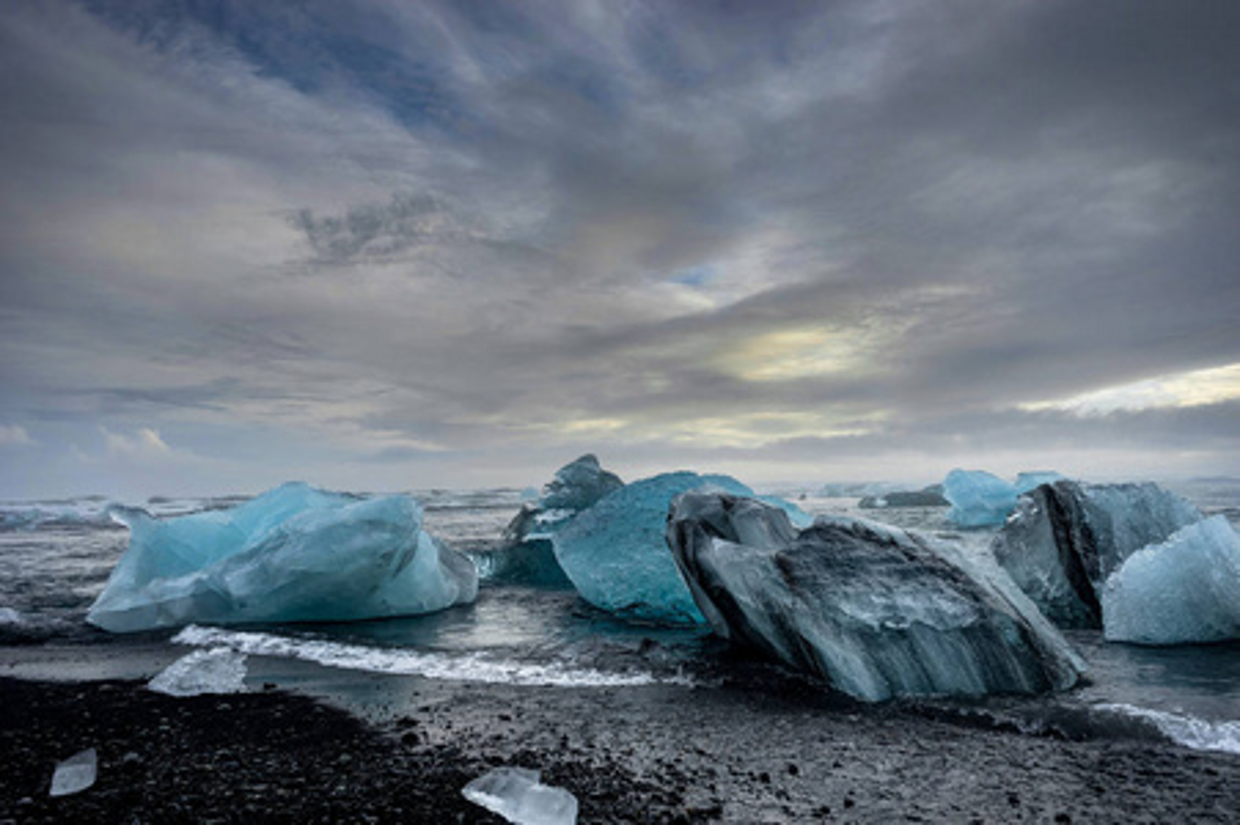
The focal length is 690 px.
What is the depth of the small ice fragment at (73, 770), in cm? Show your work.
Endpoints: (49, 784), (98, 766)
Physical size ~ 25.8 cm
Size in the image = sqrt((98 - 49)**2 + (784 - 766)**2) = 52 px
Depth = focal length * physical size / size in the image = 690 * 25.8 / 52 = 342.3 cm
